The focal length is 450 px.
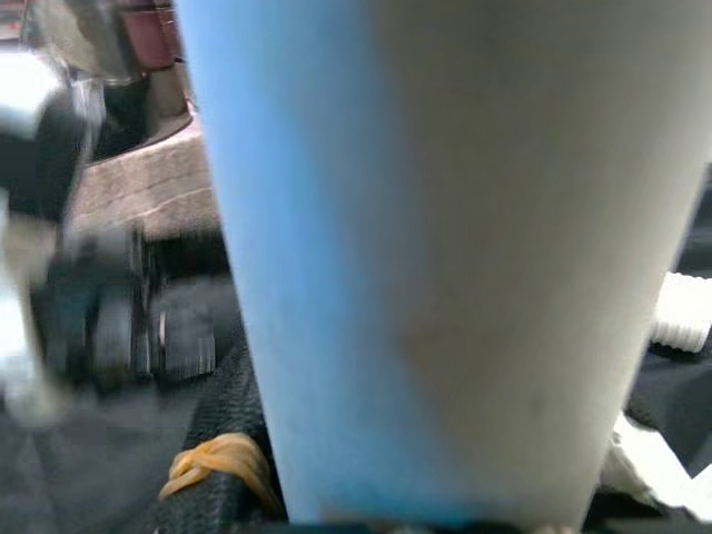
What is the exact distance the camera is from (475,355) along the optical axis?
0.052m

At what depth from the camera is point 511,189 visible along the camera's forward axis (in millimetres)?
46

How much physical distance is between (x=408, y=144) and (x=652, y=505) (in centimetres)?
6.6

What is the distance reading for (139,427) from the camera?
0.241m

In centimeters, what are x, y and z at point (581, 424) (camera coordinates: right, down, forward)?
(3.0, 2.2, 6.1)

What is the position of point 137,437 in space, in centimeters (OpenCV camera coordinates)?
(-11.6, 9.2, 23.8)

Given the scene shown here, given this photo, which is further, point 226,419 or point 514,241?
point 226,419

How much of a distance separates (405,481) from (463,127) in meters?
0.048

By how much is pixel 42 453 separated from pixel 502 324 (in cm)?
27.7

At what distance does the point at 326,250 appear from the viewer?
0.165ft

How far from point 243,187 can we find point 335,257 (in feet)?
0.046

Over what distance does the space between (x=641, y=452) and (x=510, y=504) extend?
0.023 metres

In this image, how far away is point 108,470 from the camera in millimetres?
227

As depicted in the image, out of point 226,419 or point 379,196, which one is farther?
point 226,419

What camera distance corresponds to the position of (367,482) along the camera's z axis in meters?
0.065

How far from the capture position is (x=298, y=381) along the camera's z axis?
0.198ft

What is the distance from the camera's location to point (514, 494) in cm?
6.4

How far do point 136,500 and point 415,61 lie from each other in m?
0.243

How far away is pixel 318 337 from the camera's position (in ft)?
0.182

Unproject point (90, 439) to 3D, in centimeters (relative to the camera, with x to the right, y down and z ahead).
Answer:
(-14.2, 9.5, 24.0)
